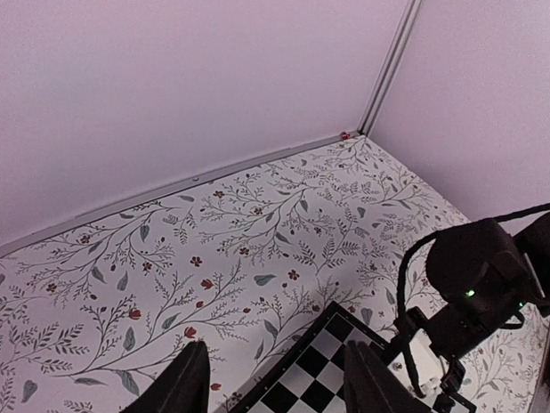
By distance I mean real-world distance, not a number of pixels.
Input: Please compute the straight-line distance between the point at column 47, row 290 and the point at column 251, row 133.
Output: As the crow flies, the point at column 47, row 290 to the point at column 251, row 133 is 18.0 inches.
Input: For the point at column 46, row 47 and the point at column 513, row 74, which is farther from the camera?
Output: Between the point at column 46, row 47 and the point at column 513, row 74, the more distant from the lens is the point at column 513, row 74.
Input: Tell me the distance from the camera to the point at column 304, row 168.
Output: The distance between the lens and the point at column 304, row 168 is 25.1 inches.
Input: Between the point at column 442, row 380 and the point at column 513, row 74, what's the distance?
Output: Straight-line distance, the point at column 442, row 380 to the point at column 513, row 74: 26.2 inches.
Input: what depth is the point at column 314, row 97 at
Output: The distance between the lens and the point at column 314, row 97 is 25.5 inches.
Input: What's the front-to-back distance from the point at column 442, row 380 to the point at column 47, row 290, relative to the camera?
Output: The distance from the camera to the point at column 47, row 290 exceeds that to the point at column 442, row 380 by 4.0 inches.
